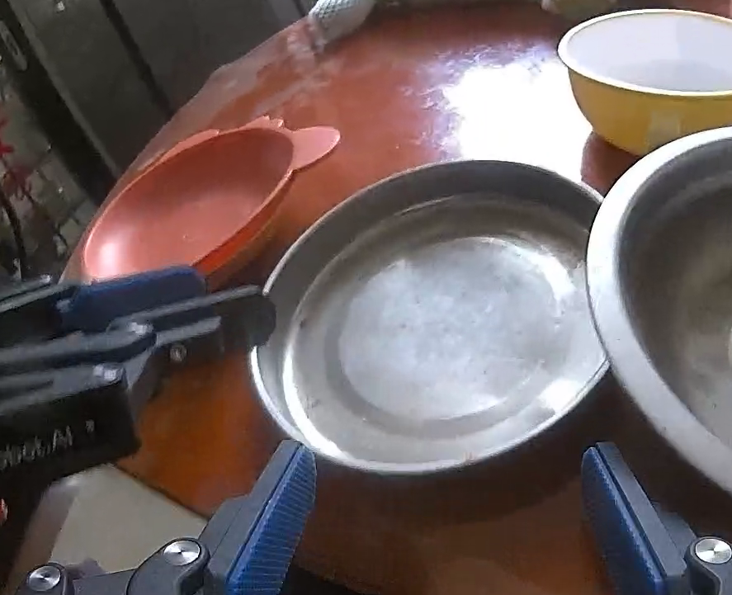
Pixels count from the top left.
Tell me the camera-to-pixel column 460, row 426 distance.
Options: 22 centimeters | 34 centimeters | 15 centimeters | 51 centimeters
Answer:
15 centimeters
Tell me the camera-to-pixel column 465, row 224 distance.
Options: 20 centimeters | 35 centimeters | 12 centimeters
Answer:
20 centimeters
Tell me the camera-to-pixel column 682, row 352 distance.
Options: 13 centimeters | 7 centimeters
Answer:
13 centimeters
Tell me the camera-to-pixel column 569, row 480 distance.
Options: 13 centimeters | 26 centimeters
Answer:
13 centimeters
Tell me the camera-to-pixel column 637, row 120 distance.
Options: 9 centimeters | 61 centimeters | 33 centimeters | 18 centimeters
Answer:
18 centimeters
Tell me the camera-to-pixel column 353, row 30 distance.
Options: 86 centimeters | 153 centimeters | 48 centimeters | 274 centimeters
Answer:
48 centimeters
